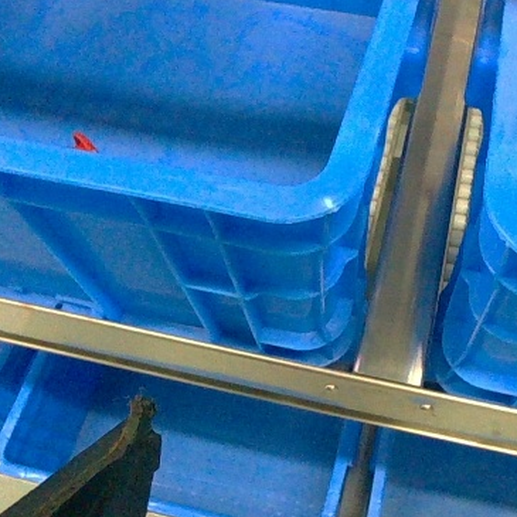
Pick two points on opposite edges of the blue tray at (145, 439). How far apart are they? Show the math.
True span ≈ 41.5 cm
Edge pixels: (15, 407), (340, 489)
Span in the image = √((340 − 15)² + (489 − 407)²) = 335 px
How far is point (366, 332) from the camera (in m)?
0.324
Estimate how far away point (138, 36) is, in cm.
47.0
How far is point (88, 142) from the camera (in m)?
0.413
